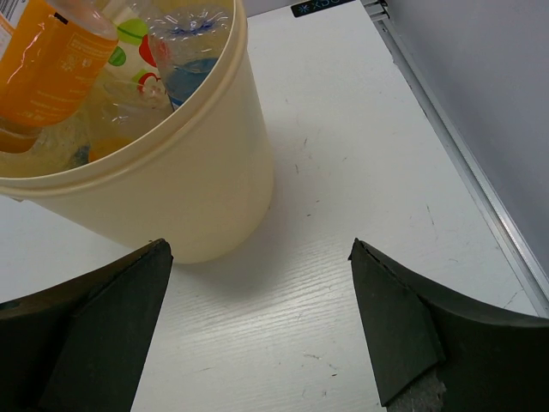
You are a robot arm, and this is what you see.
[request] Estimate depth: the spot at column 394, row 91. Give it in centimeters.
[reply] 47.6 cm.
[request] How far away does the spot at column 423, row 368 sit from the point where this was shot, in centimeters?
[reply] 7.7 cm.
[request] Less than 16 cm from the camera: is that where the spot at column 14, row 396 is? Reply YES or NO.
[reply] YES.
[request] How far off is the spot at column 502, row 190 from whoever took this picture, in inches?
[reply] 16.3 in.
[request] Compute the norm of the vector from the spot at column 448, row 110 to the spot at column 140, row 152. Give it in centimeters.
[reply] 44.1 cm.
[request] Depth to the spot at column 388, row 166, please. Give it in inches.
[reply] 16.9 in.
